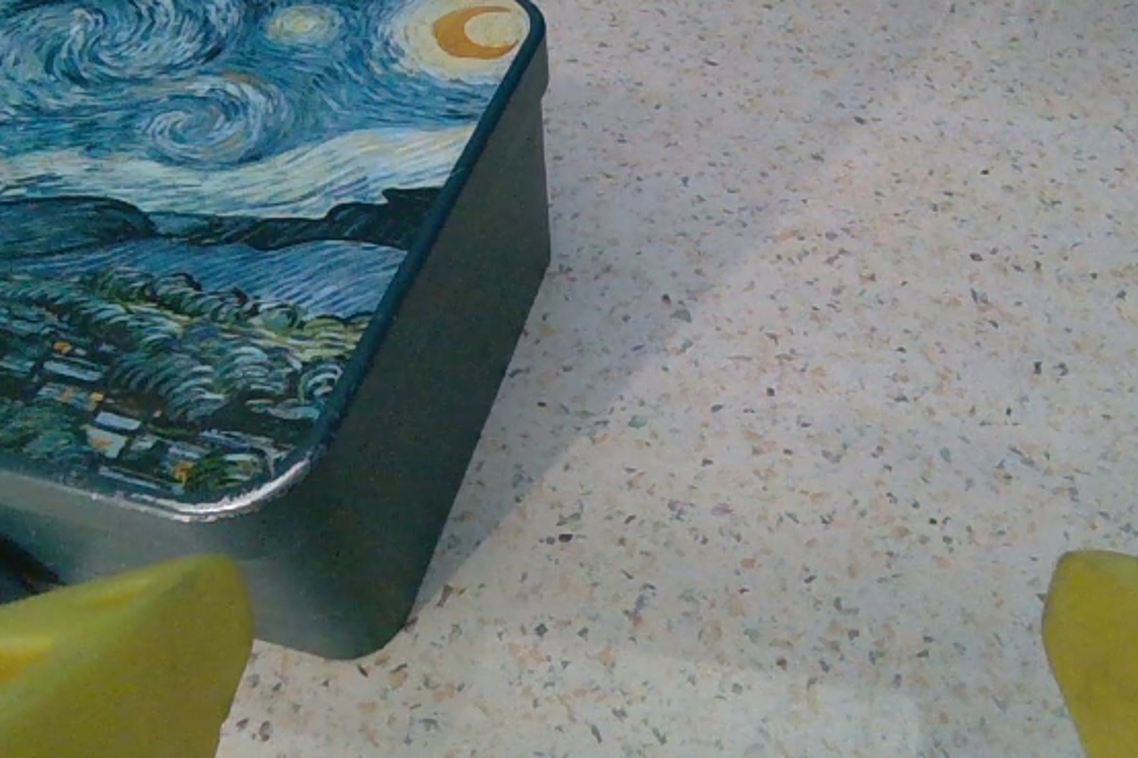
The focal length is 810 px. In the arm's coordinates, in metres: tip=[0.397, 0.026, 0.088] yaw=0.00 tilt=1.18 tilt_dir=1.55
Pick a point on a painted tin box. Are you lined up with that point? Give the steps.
Painted tin box: at (220, 206)
Where the gripper would land if lowered straight down: (622, 749)
Offset right in the picture: about -0.071 m
Offset up in the picture: about 0.066 m
Picture right, in the arm's axes = (cos(yaw), sin(yaw)) = (cos(0.00), sin(0.00)) = (1.000, 0.000)
Picture up, in the arm's axes = (-sin(yaw), cos(yaw)) = (0.000, 1.000)
Move = offset right * picture right + offset up * picture up = -0.071 * (1.000, 0.000) + 0.066 * (0.000, 1.000) = (-0.071, 0.066) m
Goal = tip + move = (0.397, 0.026) + (-0.071, 0.066) = (0.326, 0.092) m
Distance to move = sqrt((-0.071)^2 + 0.066^2) = 0.097 m
Lined up (within 0.02 m)? 0.097 >= 0.02, so no
